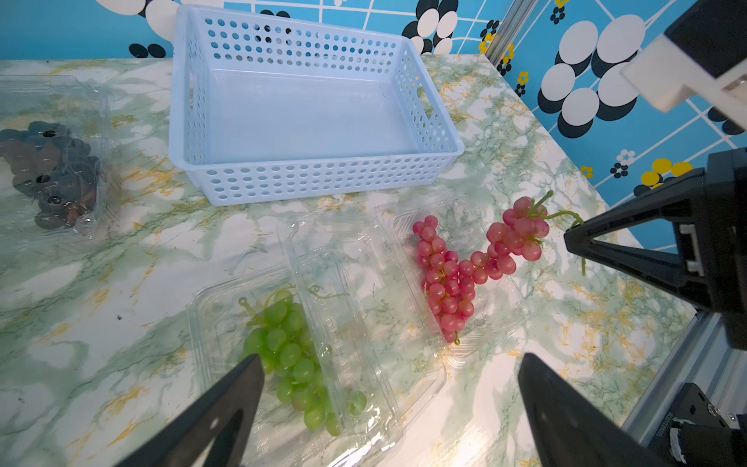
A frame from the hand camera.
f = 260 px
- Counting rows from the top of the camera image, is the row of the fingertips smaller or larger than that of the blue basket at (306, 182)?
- larger
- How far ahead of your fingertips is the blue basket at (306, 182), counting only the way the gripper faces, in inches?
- 9.7 inches
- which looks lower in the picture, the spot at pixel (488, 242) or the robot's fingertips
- the robot's fingertips
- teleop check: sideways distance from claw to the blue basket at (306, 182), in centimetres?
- 9.7 centimetres to the left
